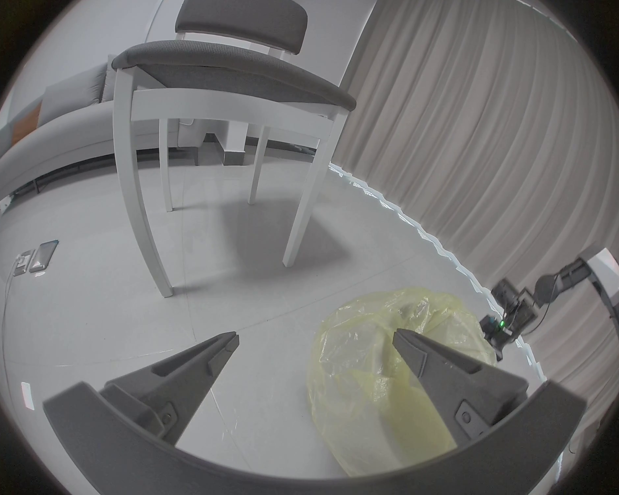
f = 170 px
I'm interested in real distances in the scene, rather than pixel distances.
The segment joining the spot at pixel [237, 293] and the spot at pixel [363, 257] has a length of 0.492 m.
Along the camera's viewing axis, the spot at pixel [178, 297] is 0.323 m out.
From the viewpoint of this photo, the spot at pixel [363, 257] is 0.670 m away.
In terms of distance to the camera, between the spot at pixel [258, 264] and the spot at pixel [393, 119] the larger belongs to the spot at pixel [393, 119].
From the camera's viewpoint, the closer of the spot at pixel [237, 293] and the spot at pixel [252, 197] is the spot at pixel [237, 293].
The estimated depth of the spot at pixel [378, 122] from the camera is 1.266 m.
